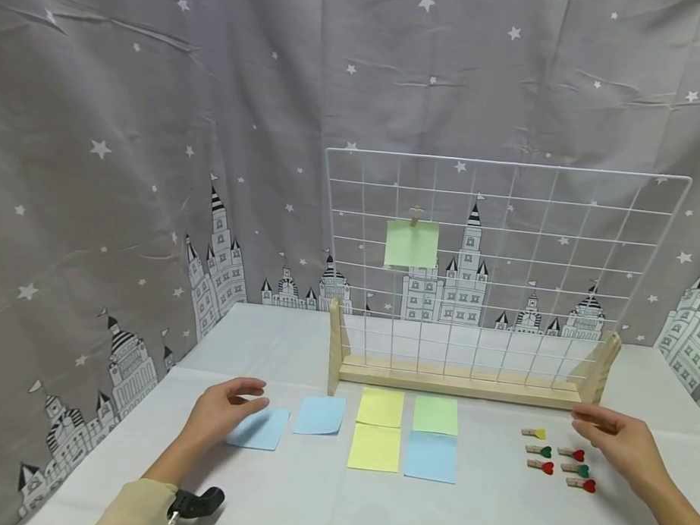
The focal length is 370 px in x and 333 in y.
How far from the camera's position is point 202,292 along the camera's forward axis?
814mm

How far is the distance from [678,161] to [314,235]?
0.70 meters

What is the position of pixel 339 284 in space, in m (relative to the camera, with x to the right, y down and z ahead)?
(-0.023, 0.058, 0.867)

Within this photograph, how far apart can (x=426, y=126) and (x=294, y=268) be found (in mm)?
455

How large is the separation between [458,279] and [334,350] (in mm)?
328

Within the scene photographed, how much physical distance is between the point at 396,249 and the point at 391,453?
351 millimetres

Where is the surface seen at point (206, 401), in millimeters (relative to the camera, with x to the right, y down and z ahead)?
(-204, 224, 568)

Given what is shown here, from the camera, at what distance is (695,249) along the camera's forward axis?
625 mm

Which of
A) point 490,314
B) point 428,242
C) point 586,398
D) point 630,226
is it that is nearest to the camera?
point 428,242

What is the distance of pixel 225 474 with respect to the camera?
565mm

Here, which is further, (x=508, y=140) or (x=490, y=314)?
(x=490, y=314)

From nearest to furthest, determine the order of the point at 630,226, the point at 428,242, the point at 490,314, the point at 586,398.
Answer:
1. the point at 428,242
2. the point at 586,398
3. the point at 630,226
4. the point at 490,314

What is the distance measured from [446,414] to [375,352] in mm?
176

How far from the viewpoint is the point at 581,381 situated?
1.982ft

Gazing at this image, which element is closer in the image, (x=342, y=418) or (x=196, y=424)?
(x=196, y=424)

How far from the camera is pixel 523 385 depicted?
2.085 ft

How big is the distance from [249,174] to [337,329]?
1.378 feet

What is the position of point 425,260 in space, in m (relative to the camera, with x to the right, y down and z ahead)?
(0.109, -0.004, 0.516)

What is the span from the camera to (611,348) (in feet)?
1.71

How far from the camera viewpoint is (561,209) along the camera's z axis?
26.04 inches

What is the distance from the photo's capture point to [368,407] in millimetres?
640

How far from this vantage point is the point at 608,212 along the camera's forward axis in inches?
26.17

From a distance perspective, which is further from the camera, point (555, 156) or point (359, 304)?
point (359, 304)
